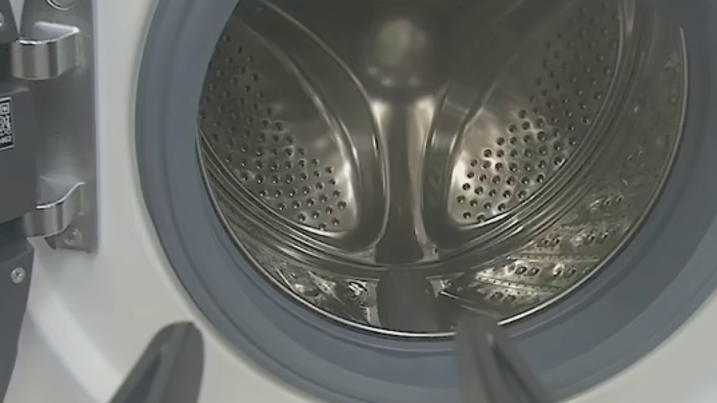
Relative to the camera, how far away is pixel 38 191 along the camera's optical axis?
0.32 meters

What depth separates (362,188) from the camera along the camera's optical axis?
0.73 m

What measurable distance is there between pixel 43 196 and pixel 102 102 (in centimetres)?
5.5

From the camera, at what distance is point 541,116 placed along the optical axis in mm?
705

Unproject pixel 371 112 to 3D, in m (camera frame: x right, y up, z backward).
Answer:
(0.013, 0.090, -0.698)

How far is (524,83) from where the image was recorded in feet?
2.27

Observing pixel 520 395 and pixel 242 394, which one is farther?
pixel 242 394

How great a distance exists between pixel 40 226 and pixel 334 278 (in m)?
0.44

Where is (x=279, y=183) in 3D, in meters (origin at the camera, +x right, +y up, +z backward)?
(-0.086, 0.017, -0.717)

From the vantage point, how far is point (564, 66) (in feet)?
2.24

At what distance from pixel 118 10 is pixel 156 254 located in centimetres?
12.6

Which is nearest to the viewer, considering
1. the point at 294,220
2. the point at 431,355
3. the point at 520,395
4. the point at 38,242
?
the point at 520,395

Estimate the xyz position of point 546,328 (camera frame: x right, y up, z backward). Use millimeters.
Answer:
(122, -84, -424)

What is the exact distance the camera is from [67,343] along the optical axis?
1.180ft

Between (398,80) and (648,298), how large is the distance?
37.1 cm

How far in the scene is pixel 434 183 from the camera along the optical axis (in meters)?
0.73

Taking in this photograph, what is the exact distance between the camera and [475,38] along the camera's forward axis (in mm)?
670

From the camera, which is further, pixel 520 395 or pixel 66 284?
pixel 66 284

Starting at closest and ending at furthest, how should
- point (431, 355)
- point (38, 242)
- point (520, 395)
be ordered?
point (520, 395) → point (38, 242) → point (431, 355)

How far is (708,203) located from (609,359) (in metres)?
0.11

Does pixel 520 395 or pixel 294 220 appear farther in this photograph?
pixel 294 220

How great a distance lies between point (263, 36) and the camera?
66.7 cm

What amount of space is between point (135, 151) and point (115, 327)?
0.11 meters
